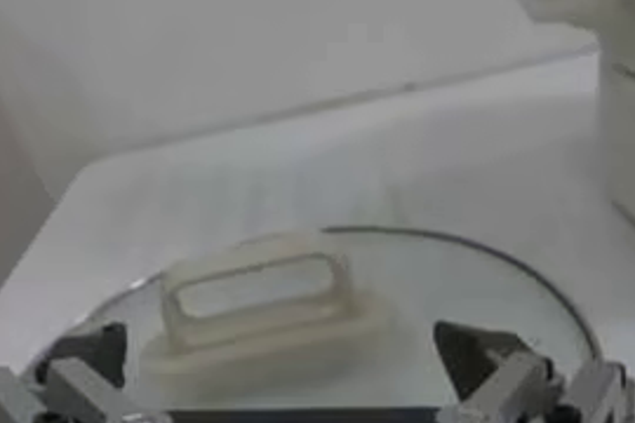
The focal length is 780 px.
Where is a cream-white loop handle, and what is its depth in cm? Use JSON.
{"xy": [290, 247], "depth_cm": 34.6}
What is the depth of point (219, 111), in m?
0.745
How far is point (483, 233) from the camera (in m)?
0.449
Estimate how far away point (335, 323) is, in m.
0.343
